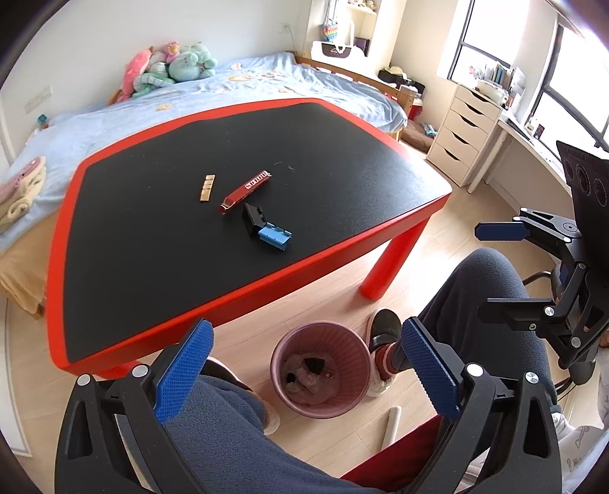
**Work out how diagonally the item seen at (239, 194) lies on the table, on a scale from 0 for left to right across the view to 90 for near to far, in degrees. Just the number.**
56

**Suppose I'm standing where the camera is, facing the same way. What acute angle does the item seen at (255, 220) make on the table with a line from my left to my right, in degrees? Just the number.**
49

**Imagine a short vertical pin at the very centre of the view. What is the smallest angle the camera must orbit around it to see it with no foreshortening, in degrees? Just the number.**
52

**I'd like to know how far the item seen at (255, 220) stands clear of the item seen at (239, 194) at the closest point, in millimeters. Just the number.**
14

